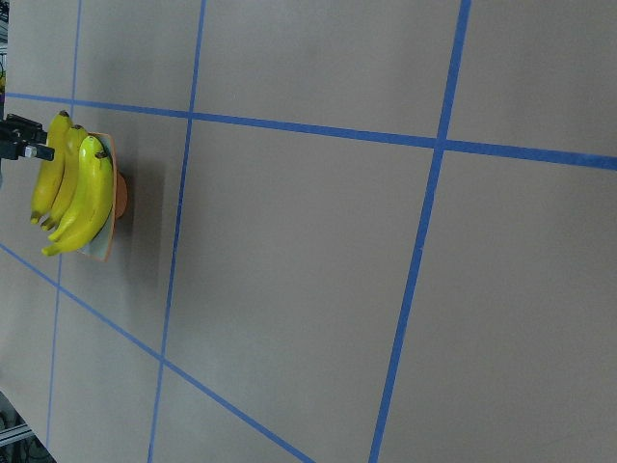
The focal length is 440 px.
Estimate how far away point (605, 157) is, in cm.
35.1
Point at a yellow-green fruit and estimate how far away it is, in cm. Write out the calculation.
Position in the image: (94, 182)
Edge pixels: (68, 251), (104, 153)
Size in the image = sqrt((104 - 68)^2 + (251 - 153)^2) = 104 px
Actual size ≈ 18.3 cm
Distance = focal length * actual size / size in the image = 440 * 18.3 / 104 = 77.4 cm
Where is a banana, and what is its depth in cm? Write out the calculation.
Position in the image: (52, 169)
Edge pixels: (38, 221), (65, 112)
Size in the image = sqrt((65 - 38)^2 + (221 - 112)^2) = 112 px
Actual size ≈ 20.0 cm
Distance = focal length * actual size / size in the image = 440 * 20.0 / 112 = 78.6 cm
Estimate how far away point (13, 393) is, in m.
1.181
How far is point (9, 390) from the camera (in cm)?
120.1
